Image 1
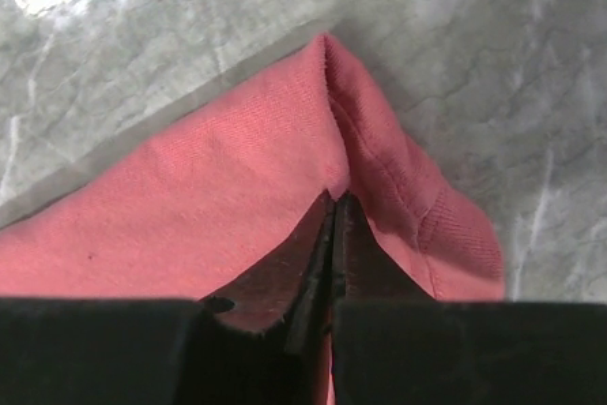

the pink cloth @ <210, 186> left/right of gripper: Left.
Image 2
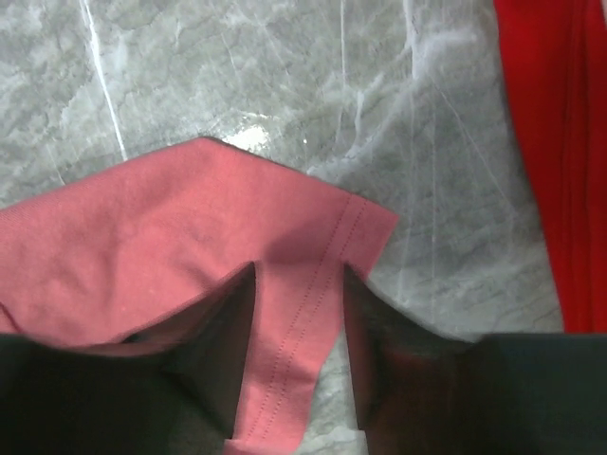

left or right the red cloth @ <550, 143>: Right.
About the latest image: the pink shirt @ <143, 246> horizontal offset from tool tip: 2.7 inches to the left.
